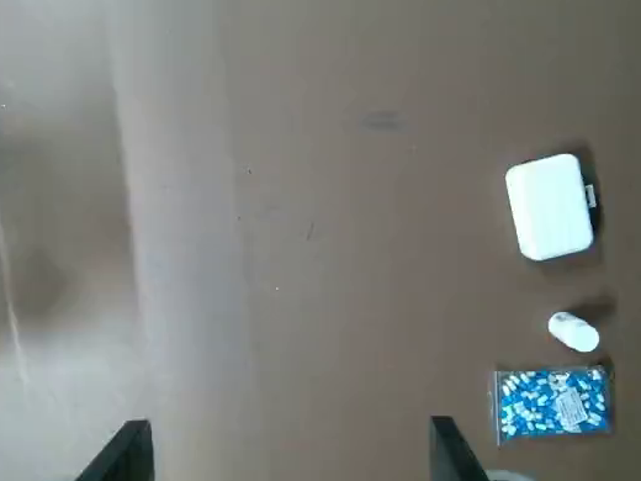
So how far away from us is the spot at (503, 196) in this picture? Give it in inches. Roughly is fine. It's roughly 22 inches from the lens.
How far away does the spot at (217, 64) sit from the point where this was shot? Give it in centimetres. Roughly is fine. The depth is 55 centimetres.
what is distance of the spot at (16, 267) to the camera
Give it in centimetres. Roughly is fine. The spot at (16, 267) sits about 58 centimetres away.
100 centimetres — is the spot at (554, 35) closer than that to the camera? yes
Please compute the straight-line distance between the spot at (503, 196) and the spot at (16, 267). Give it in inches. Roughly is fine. Around 23 inches, point to point.
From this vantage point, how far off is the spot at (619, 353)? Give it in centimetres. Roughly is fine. Maybe 56 centimetres.
